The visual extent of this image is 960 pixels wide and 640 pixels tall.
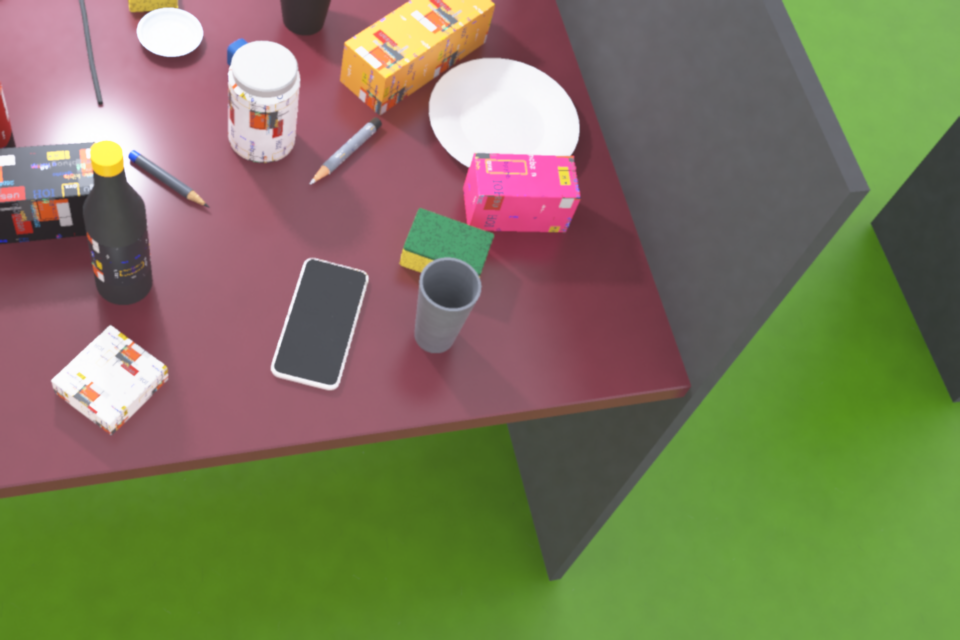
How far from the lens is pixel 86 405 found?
1.19 m

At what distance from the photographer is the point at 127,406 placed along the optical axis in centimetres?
119.9

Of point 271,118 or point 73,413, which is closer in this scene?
point 73,413

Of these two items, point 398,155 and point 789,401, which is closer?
point 398,155

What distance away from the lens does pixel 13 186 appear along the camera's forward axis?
124.2 cm

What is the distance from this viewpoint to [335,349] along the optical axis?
1.30 m

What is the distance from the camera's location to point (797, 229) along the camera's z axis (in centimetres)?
111.0

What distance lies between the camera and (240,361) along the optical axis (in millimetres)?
1277

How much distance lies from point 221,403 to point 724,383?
1.22 metres

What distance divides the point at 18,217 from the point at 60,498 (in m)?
0.76

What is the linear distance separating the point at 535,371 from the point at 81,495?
0.92 m

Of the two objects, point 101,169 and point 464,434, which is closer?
point 101,169

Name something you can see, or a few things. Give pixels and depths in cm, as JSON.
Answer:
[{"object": "bottle", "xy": [116, 229], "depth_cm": 116.3}, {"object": "marker", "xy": [348, 148], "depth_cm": 142.6}]

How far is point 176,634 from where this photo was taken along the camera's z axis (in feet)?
5.96

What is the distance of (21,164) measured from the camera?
1.26 meters

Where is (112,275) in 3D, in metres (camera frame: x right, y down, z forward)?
(-0.381, -0.046, 1.232)

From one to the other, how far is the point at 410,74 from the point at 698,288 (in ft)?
1.46

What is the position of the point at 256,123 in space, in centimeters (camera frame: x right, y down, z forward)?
(-25.2, -22.1, 134.0)
